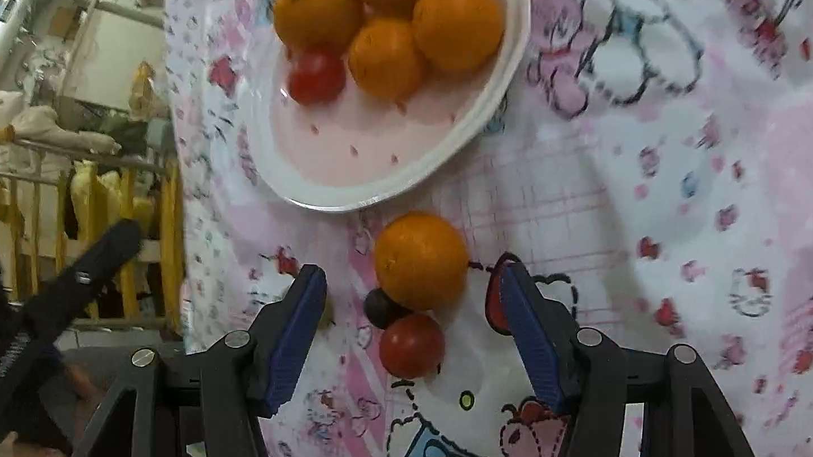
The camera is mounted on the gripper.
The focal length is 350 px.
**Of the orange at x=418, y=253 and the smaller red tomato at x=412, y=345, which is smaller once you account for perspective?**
the smaller red tomato

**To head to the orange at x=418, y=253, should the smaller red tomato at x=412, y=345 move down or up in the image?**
up

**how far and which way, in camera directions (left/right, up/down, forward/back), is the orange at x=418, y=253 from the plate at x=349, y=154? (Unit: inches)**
right: 1.5 in / down: 1.8 in / back: 2.3 in

